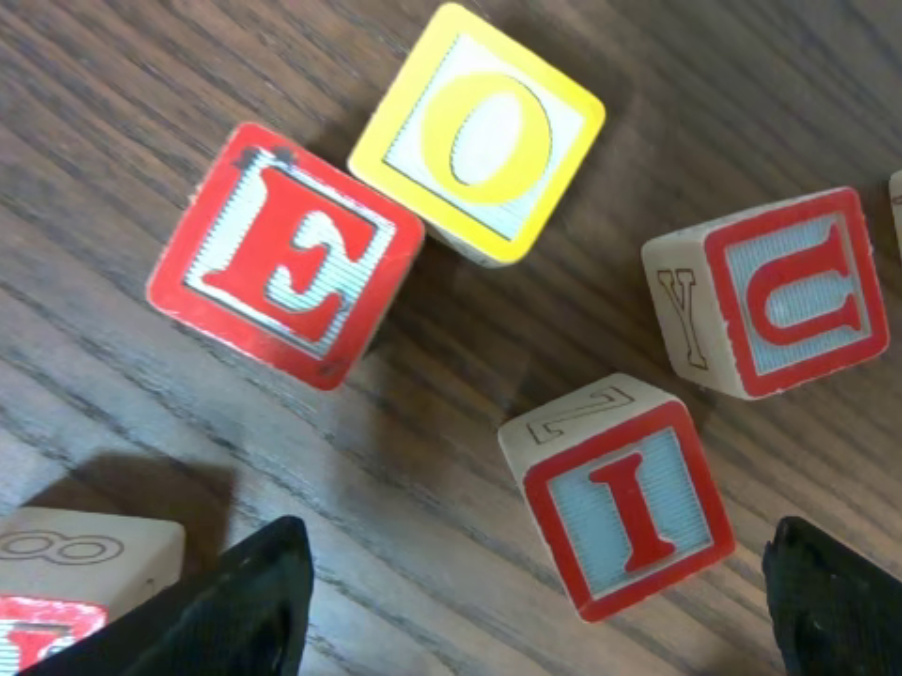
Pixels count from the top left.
the block at (474,147) width, estimated:
3 cm.
breadth of the red-edged wooden cube at (286,263):
3 cm.
camera-to-red-edged wooden cube at (286,263) distance:
9 cm.
distance camera to the block at (474,147):
9 cm.
